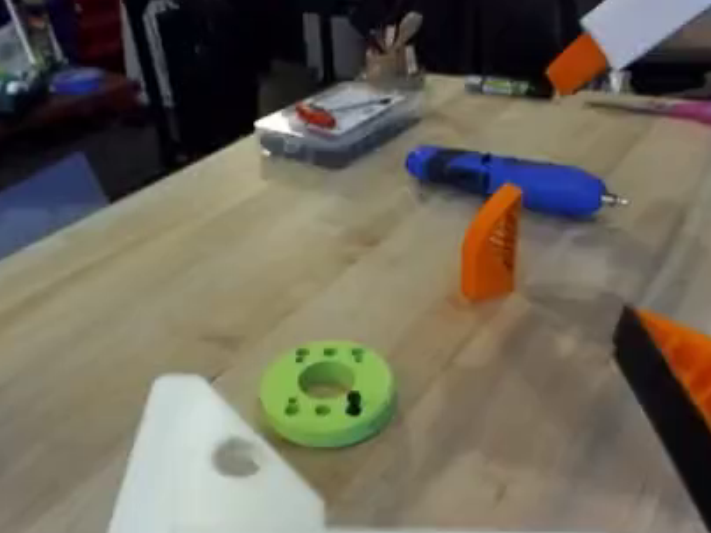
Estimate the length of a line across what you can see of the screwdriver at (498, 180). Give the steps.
True span ≈ 22.0 cm
Edges: (407, 167), (626, 200)
Span in pixels = √((626 - 407)² + (200 - 167)²) = 221 px
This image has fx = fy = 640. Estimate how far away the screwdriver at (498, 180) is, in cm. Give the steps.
Distance = focal length · true span / span in pixels = 640 · 22.0 / 221 = 63.7 cm
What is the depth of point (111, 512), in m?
0.372
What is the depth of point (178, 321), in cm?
52.8
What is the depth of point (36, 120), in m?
1.426
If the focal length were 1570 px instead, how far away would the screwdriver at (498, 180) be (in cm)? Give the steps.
Distance = focal length · true span / span in pixels = 1570 · 22.0 / 221 = 156.3 cm
